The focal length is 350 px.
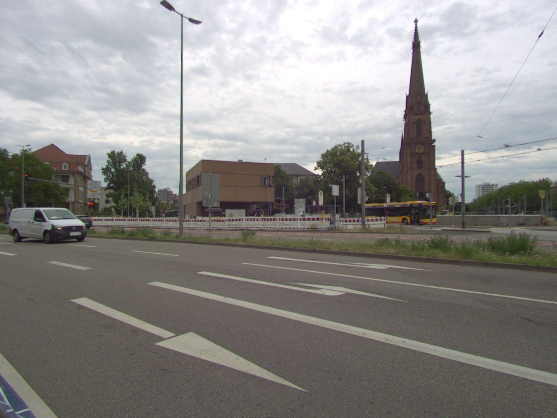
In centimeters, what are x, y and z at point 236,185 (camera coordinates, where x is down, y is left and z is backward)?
(-271, 500, -4148)

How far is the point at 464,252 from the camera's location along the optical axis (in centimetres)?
970

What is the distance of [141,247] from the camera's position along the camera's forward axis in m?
15.4

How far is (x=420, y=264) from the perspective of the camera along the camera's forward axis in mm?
9162

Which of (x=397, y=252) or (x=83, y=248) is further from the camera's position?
(x=83, y=248)

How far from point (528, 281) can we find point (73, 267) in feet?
36.1

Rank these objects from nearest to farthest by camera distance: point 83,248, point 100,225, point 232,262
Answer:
point 232,262 → point 83,248 → point 100,225

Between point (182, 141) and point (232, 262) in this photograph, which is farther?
point (182, 141)

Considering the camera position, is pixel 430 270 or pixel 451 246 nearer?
pixel 430 270

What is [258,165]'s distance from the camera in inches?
1679

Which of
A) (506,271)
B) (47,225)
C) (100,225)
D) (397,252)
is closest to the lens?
(506,271)

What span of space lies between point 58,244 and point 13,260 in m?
6.72

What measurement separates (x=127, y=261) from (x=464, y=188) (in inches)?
1227

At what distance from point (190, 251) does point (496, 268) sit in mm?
9704

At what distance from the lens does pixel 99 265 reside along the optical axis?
32.4 ft

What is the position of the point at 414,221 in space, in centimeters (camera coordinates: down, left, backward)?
(140, -1643, -4242)

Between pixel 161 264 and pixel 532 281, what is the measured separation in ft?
28.9

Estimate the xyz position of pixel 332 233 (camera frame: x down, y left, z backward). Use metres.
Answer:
(1.71, -3.87, -24.86)

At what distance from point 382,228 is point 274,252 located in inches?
732

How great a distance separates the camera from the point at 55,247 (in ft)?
52.6

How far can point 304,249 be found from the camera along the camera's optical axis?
11969 millimetres

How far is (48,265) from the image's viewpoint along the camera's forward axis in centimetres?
1013

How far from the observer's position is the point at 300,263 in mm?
9598
